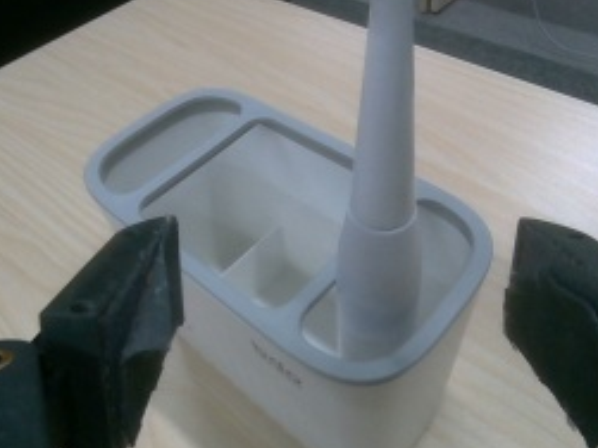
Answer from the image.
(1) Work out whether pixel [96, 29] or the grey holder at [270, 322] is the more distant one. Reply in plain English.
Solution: Pixel [96, 29].
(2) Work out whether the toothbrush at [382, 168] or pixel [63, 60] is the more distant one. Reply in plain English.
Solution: Pixel [63, 60].
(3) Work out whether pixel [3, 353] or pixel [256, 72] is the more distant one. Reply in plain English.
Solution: Pixel [256, 72].
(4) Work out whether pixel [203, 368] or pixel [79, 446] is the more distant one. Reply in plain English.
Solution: Pixel [203, 368].
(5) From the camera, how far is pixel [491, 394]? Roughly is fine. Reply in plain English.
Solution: I'd estimate 0.25 m.
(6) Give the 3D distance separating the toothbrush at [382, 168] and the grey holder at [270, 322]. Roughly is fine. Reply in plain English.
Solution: ~0.06 m
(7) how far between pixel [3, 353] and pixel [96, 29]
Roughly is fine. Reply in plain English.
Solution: Looks like 0.52 m.
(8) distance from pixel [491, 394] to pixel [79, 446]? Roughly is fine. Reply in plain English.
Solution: About 0.22 m.
